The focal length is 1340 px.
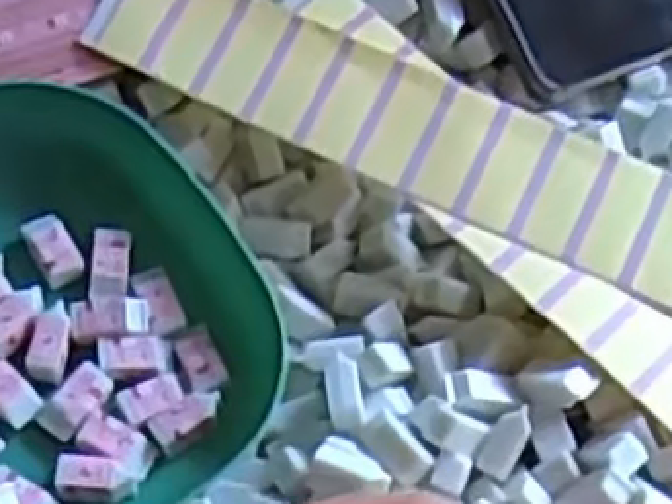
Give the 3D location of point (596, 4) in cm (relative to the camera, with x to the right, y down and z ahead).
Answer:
(8.2, -7.8, 44.2)

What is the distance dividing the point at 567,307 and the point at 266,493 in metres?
0.099

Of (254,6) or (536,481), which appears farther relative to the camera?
(254,6)

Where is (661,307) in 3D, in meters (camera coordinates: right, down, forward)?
(0.091, 0.016, 0.387)

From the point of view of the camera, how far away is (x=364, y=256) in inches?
16.45

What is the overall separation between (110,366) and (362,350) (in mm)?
72

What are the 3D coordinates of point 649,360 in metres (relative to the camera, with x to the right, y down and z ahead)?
(0.086, 0.030, 0.378)

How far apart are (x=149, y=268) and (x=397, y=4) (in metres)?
0.119

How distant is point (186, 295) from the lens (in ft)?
1.256

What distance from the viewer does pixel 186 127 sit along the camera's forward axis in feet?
1.366

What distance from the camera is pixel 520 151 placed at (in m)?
0.402

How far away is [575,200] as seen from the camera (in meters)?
0.397

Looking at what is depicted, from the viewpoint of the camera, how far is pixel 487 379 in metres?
0.385

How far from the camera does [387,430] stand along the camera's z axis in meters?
0.371

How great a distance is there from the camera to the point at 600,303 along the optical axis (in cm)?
38.4

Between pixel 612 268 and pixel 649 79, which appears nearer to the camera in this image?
pixel 612 268

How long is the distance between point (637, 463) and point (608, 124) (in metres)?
0.110

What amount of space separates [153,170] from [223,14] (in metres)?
0.059

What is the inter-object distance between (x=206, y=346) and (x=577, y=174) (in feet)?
0.393

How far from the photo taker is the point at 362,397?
14.93 inches
